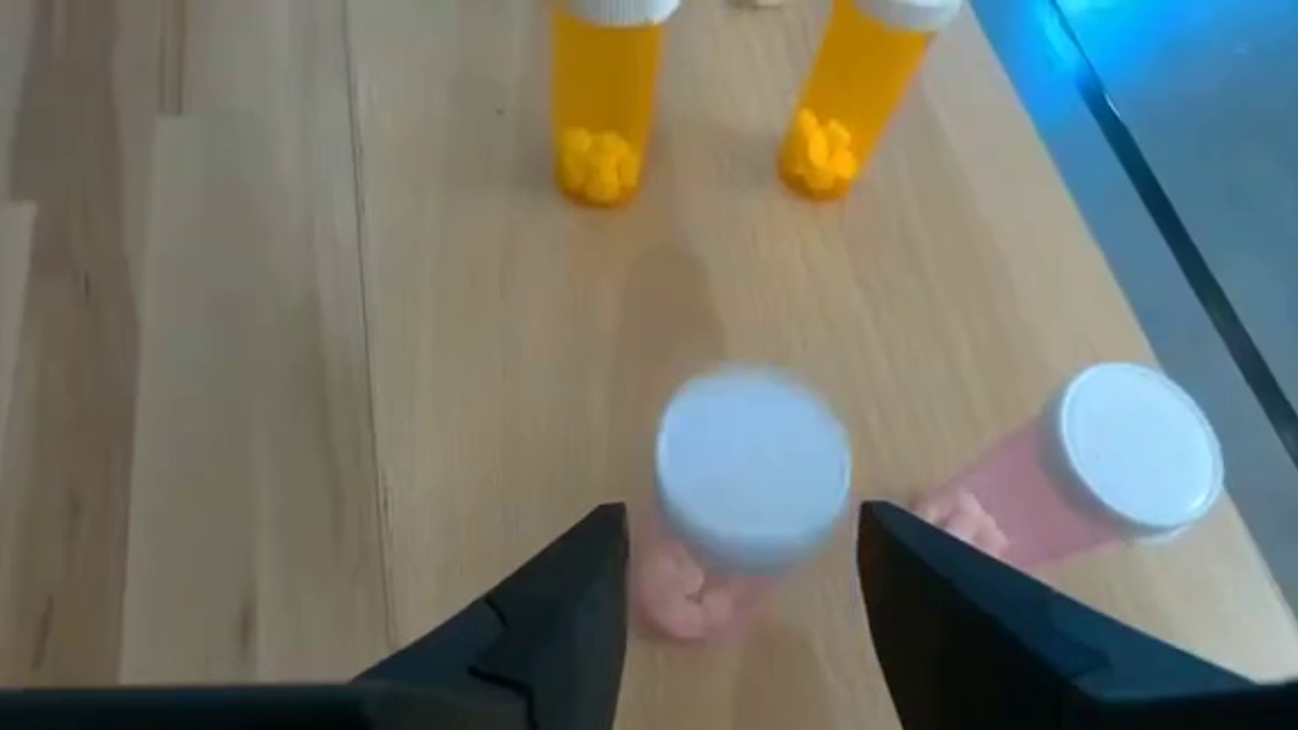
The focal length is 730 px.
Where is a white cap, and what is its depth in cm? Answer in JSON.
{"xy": [753, 453], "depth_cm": 9.9}
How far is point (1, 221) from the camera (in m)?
0.31
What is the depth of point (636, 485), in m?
0.15
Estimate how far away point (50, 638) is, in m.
0.25
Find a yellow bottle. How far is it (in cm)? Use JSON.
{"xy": [879, 34], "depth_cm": 15.2}
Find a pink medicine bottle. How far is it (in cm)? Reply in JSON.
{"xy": [1105, 476], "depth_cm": 10.4}
